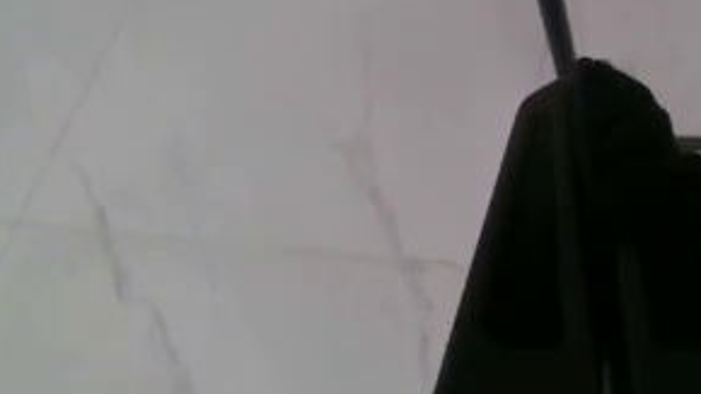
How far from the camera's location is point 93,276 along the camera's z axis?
1.259 m

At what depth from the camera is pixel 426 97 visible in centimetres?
121.1

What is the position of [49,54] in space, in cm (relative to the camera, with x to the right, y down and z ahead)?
(-52.5, -25.9, 151.0)

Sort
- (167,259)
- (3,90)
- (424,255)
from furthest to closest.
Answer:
(3,90), (167,259), (424,255)

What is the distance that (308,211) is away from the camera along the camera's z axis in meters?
1.188

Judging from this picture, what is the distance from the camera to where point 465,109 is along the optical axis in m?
1.176

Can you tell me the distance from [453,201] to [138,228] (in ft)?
1.594

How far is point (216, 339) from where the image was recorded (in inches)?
45.02

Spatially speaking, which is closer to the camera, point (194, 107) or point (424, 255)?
point (424, 255)

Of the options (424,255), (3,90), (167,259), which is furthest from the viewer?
(3,90)

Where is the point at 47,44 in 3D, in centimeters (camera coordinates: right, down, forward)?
(-53.4, -27.9, 152.2)

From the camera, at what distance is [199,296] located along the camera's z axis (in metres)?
1.183

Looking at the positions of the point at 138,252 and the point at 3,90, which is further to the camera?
the point at 3,90

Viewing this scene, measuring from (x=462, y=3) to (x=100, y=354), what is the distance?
2.456ft

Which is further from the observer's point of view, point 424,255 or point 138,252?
point 138,252

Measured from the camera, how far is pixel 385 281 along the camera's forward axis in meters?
1.094

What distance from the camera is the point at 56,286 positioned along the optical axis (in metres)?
1.274

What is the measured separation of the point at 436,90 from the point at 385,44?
0.134 meters

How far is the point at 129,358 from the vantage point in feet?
3.843

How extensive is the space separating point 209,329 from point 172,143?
0.332 meters

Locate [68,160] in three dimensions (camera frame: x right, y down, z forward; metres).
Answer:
(-0.444, -0.063, 1.383)

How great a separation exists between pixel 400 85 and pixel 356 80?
75 millimetres

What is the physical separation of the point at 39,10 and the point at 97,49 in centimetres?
18.1
